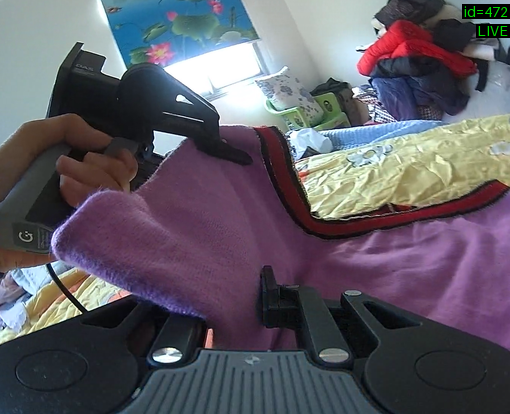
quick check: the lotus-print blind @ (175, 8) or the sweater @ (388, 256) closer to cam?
the sweater
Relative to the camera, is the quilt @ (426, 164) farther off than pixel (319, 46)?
no
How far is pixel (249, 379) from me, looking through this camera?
49 mm
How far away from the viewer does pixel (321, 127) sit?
1900 mm
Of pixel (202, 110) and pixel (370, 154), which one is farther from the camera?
pixel (370, 154)
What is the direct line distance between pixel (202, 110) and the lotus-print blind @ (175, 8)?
2415 mm
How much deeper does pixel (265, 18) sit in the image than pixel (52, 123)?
2154 mm
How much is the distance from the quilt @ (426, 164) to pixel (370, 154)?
165 mm
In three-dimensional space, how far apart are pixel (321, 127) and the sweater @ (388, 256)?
1782 mm
